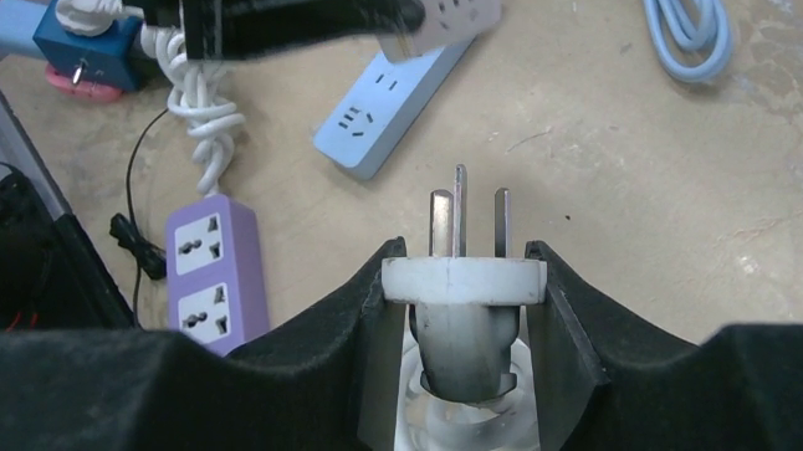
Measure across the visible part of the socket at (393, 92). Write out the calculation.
True size ≈ 4.9 cm
Opposite edges: (364, 71), (419, 112)
Size in the image = √((419 - 364)² + (112 - 71)²) = 69 px
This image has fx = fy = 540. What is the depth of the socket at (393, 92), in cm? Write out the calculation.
Depth = focal length · true size / size in the image = 540 · 4.9 / 69 = 38.3 cm
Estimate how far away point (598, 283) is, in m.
0.314
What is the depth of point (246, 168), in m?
0.405
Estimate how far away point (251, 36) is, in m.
0.182
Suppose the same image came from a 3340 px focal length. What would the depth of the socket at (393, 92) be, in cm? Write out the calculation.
Depth = focal length · true size / size in the image = 3340 · 4.9 / 69 = 237.2 cm
